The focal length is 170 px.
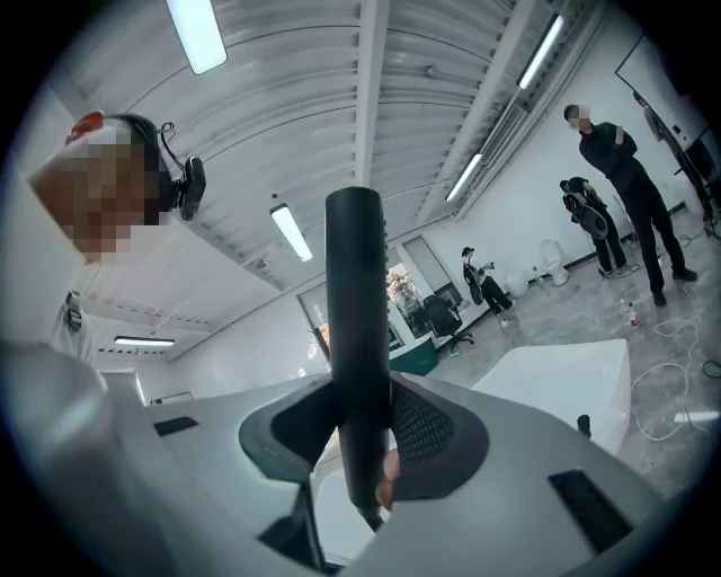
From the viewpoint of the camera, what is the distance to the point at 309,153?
1.357 meters

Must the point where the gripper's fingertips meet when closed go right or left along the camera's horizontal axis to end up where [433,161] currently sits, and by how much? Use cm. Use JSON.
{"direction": "right", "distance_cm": 109.8}

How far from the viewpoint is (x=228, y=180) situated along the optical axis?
3.697 ft

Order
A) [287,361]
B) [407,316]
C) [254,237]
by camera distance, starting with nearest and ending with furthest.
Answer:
[254,237]
[287,361]
[407,316]

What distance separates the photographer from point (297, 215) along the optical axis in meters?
2.046

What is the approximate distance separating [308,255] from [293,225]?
738 mm

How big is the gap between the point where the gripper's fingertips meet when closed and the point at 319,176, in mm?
2127

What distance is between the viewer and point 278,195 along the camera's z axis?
161.2 centimetres

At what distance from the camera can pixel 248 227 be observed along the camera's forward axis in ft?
5.672

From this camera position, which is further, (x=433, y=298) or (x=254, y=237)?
(x=433, y=298)

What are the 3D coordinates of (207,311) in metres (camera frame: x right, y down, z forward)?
(-3.061, 0.416, 2.571)

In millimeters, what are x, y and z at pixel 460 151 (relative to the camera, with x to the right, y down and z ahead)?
(1467, -2149, 1975)

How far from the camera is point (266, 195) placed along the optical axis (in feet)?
4.997

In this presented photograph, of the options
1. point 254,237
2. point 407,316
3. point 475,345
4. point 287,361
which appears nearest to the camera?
point 254,237

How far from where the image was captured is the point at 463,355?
2.495 meters

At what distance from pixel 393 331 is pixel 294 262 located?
249.0cm

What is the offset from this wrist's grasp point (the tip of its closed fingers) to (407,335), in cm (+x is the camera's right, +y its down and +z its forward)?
(89.2, 90.1, 334.6)

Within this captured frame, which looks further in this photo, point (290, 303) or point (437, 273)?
point (437, 273)

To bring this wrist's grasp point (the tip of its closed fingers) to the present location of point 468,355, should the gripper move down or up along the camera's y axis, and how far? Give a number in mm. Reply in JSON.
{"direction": "down", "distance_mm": 1006}

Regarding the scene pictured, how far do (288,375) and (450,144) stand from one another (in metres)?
4.998

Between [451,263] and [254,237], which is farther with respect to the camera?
[451,263]

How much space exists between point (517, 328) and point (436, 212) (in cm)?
319.4

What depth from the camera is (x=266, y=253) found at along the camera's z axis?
1941 millimetres

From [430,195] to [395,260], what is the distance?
64.30 inches

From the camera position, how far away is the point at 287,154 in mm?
1256

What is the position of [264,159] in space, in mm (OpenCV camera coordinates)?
(-914, -1182, 1165)

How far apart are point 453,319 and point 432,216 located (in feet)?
8.423
